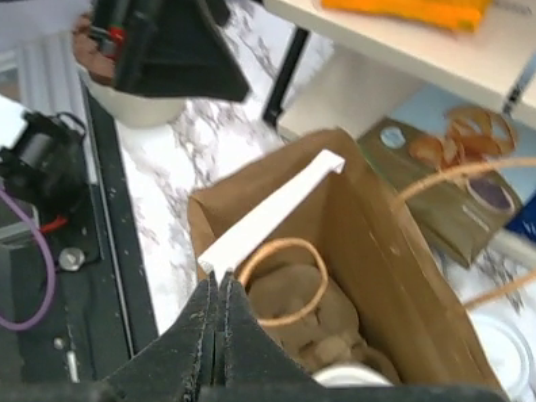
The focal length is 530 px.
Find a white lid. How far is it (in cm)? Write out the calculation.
Position in the image: (506, 351)
Edges: (489, 314), (526, 388)
Apparent size = sqrt((526 - 489)^2 + (388 - 314)^2) = 83 px
Real size: about 7.6 cm
Distance from the camera = focal length * real size / apparent size = 530 * 7.6 / 83 = 48.5 cm
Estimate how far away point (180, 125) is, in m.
0.71
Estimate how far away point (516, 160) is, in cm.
54.7
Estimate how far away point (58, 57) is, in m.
0.79
